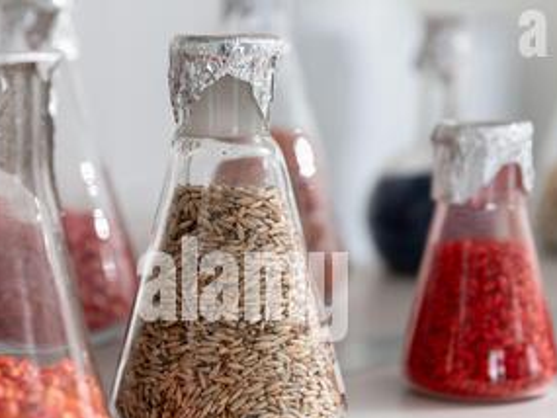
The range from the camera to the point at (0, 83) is 61.6 cm.
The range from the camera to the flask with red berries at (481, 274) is 77.4 cm.
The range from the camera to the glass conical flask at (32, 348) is 64.4 cm.
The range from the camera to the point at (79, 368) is 64.6 cm.
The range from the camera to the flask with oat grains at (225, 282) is 68.3 cm.
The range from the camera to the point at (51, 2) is 79.7 cm.
